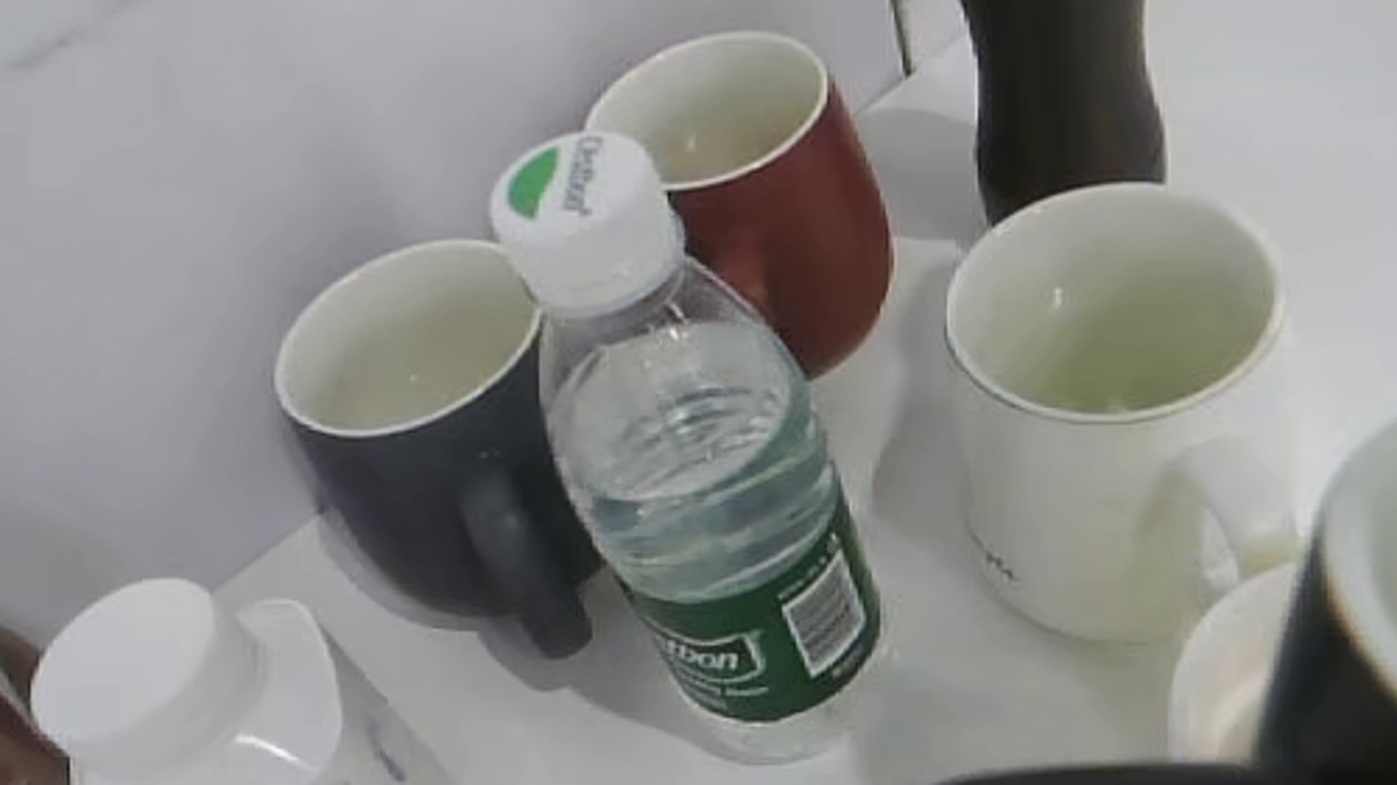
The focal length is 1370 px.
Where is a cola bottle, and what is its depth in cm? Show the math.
Pixel: (1054, 51)
Endpoints: (980, 73), (1147, 64)
Apparent size = √((1147 − 980)² + (73 − 64)²) = 167 px
Real size ≈ 5.2 cm
Distance = focal length × real size / apparent size = 1370 × 5.2 / 167 = 42.7 cm
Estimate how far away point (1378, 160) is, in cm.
45.8
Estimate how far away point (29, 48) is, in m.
0.345
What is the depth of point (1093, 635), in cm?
36.3
